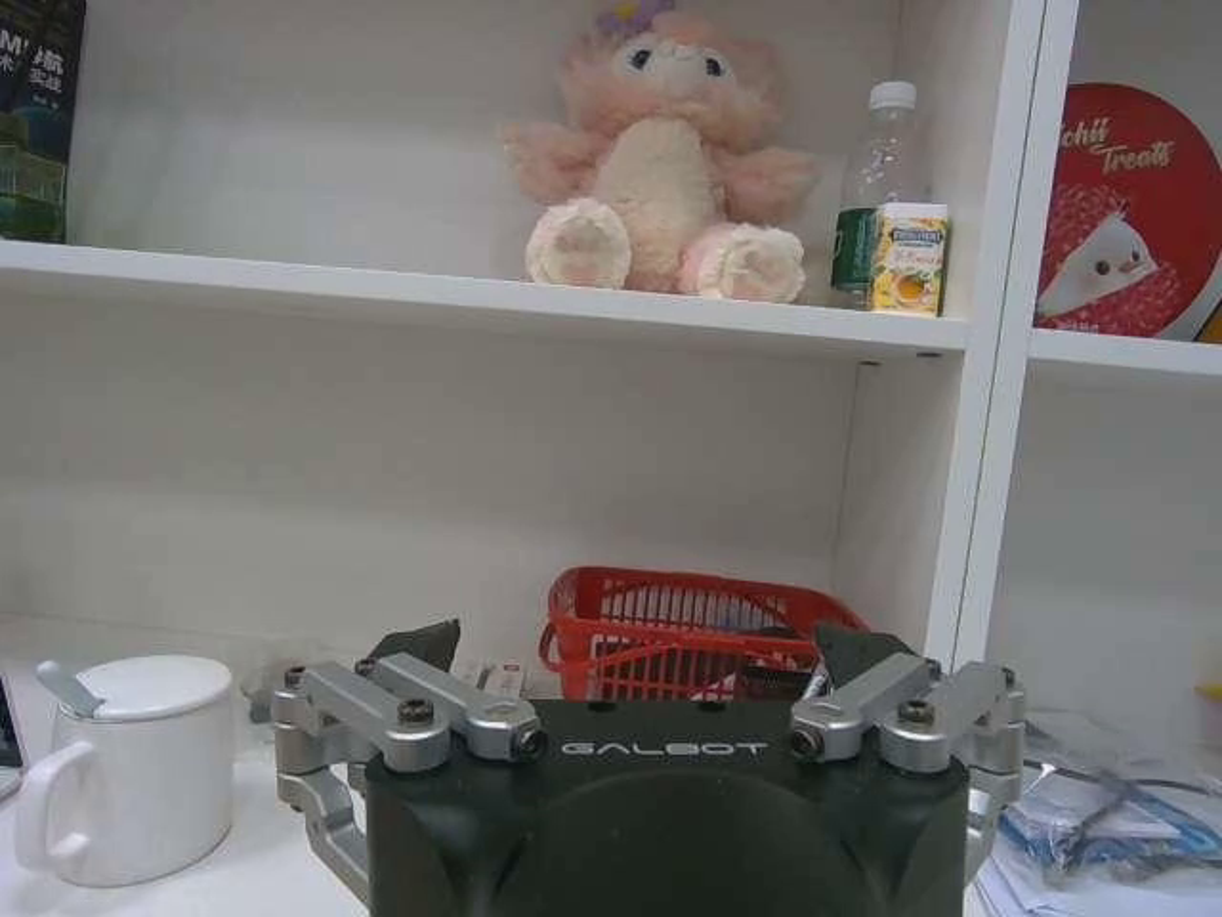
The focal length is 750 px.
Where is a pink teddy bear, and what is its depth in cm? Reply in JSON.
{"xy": [653, 161], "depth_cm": 56.4}
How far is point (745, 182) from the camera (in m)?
0.578
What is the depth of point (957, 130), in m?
0.498
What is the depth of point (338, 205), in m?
0.700
